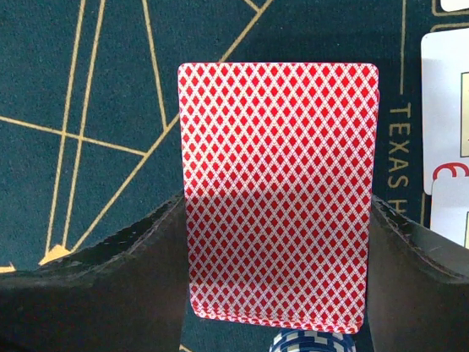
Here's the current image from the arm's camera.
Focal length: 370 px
> What's the diamond-patterned red-backed card at [277, 118]'s width? Use centimeters. No need to be exact. Answer in JSON.
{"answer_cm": 6}
> how long the diamond-patterned red-backed card at [277, 118] is? Use centimeters. No need to be exact. Answer in JSON.
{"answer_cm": 9}
> What depth does the camera see the diamond-patterned red-backed card at [277, 118] at? Use centimeters. No need to be exact. Answer in JSON.
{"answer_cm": 11}
